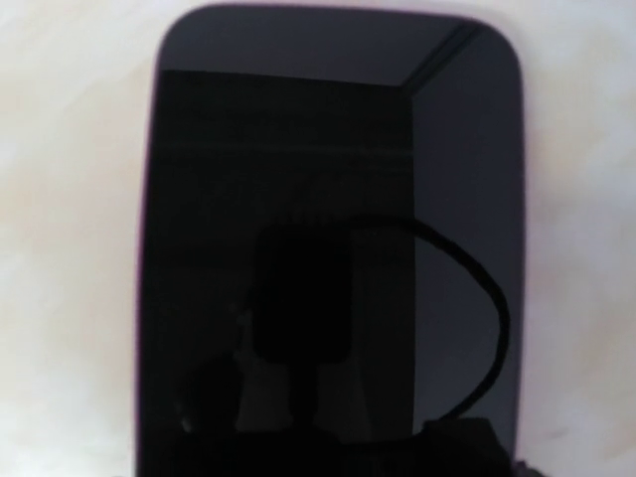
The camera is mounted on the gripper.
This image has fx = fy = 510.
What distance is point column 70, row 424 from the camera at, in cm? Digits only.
10.8
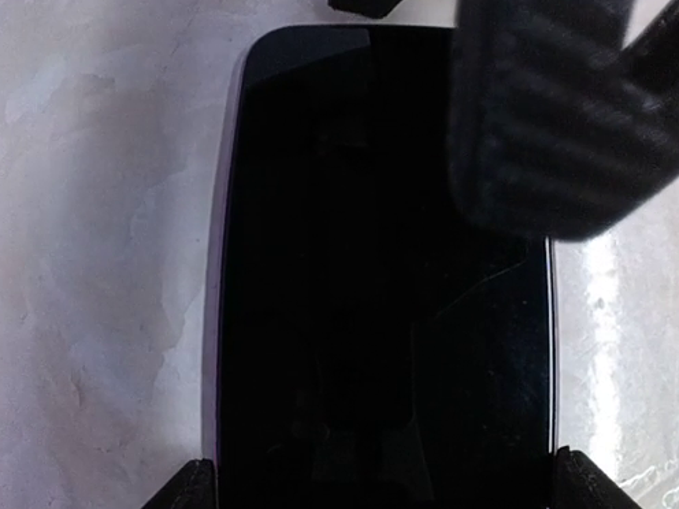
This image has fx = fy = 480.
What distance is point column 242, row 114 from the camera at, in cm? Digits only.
10.7
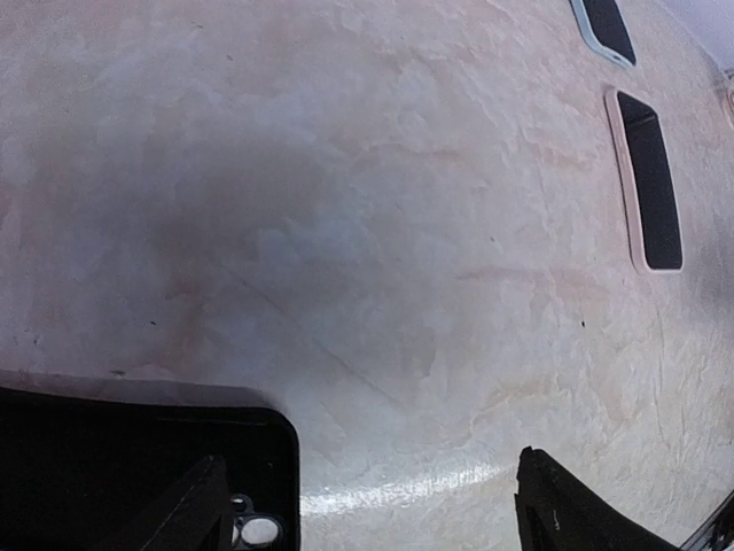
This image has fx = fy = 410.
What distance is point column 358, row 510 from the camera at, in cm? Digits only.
16.5
